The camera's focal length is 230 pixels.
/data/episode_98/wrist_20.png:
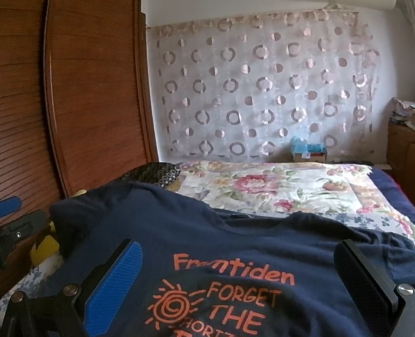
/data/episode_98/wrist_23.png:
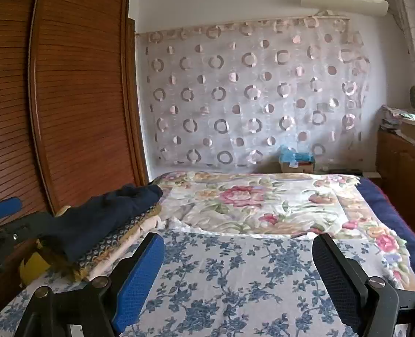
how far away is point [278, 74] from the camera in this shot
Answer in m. 1.88 m.
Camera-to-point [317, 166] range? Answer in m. 1.93 m.
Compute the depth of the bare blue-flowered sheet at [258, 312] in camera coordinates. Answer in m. 0.26 m.
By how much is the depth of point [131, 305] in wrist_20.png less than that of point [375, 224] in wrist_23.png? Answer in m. 0.49 m.
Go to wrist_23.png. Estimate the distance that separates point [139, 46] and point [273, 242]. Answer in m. 2.46 m.
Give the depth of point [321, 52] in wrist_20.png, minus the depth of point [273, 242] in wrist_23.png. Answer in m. 1.26 m.
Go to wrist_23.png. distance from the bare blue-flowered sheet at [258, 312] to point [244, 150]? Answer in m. 1.96 m.
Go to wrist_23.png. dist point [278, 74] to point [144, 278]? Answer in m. 2.09 m.
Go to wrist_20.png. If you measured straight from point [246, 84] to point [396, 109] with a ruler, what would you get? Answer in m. 1.49 m.
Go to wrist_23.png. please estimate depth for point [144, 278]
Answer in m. 0.09 m.
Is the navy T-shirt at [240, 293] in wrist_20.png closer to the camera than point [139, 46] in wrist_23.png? Yes.
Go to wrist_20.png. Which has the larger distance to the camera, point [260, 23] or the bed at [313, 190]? Point [260, 23].
